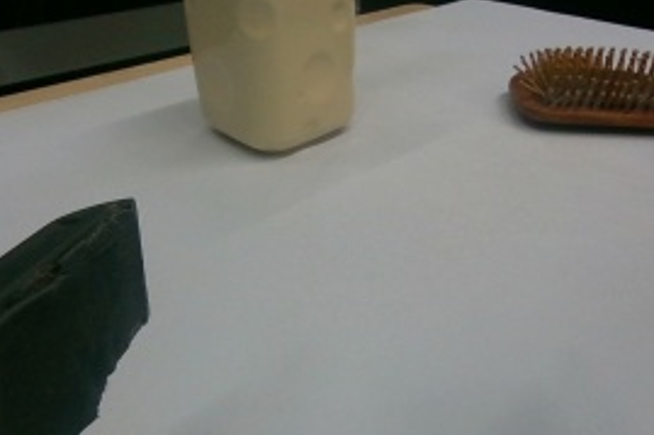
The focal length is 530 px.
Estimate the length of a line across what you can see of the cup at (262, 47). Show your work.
True span ≈ 10.0 cm
Edge pixels: (189, 51), (352, 43)
Span in the image = √((352 − 189)² + (51 − 43)²) = 163 px
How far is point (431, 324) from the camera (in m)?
0.21
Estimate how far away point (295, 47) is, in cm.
29.6
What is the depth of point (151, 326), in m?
0.21
